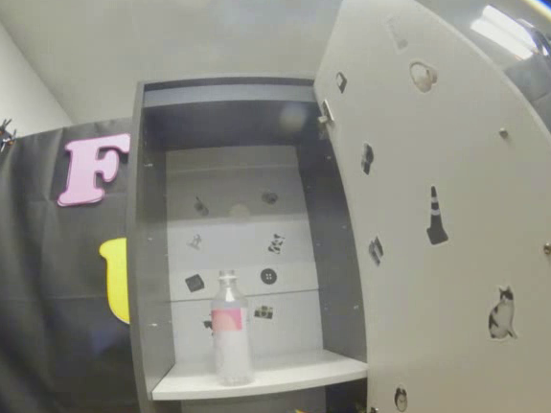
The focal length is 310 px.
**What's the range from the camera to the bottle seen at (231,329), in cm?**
43

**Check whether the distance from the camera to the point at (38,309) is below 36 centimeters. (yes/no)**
no

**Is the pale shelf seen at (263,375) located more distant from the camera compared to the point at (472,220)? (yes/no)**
yes

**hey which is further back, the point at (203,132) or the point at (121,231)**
point at (121,231)

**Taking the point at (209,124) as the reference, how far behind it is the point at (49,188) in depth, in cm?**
24

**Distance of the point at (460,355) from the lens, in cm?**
25

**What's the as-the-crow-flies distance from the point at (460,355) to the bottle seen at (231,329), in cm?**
33

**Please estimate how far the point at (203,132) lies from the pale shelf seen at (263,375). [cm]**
66

